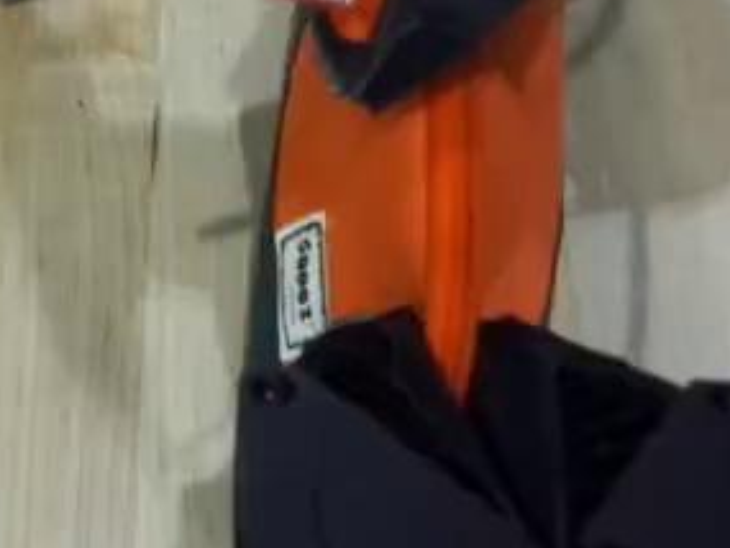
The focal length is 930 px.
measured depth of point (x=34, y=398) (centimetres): 26.5
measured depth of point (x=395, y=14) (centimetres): 19.7
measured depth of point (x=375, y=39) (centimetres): 20.7
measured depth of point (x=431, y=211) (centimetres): 20.9
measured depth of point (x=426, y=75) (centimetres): 21.3
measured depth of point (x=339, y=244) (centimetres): 22.3
